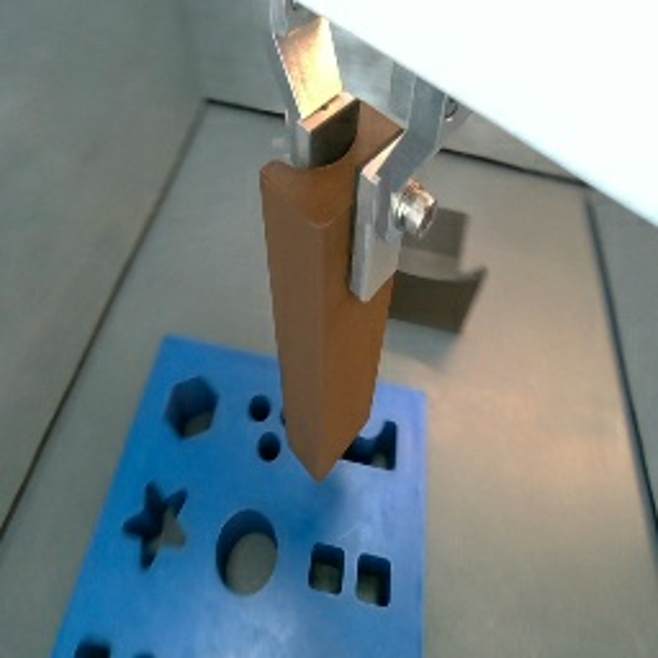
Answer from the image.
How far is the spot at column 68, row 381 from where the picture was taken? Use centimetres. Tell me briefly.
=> The distance between the lens and the spot at column 68, row 381 is 37.5 cm.
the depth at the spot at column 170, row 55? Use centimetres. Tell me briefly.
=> From the viewpoint of this photo, the spot at column 170, row 55 is 49.4 cm away.
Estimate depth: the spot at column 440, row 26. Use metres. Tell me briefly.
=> Along the camera's viewing axis, the spot at column 440, row 26 is 0.073 m out.
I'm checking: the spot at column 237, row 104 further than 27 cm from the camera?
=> yep
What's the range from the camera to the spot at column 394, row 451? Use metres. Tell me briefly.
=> Looking through the camera, the spot at column 394, row 451 is about 0.327 m away.
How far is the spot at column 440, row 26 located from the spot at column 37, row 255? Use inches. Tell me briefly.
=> The spot at column 440, row 26 and the spot at column 37, row 255 are 14.3 in apart.
